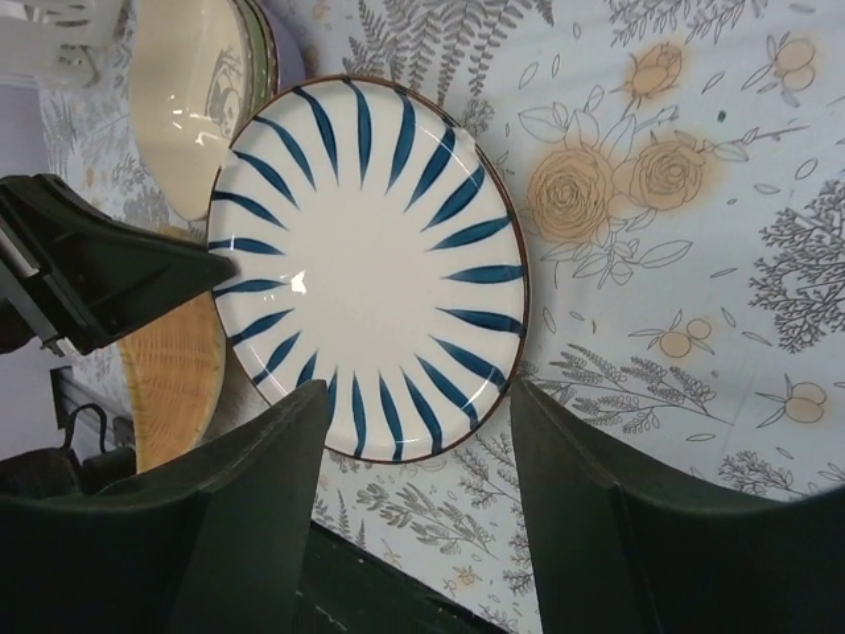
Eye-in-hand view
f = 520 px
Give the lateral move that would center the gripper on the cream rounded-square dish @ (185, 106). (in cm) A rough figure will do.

That's 17 centimeters left.

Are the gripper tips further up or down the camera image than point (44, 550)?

The gripper tips are further up in the camera image.

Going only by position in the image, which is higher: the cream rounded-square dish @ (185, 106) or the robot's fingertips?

In the image, the cream rounded-square dish @ (185, 106) appears higher than the robot's fingertips.

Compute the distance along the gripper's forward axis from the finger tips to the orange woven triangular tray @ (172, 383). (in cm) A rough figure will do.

Looks like 18 centimeters.

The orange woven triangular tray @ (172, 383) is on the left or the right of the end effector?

The answer is left.

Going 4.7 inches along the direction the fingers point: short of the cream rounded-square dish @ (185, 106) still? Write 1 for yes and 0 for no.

1

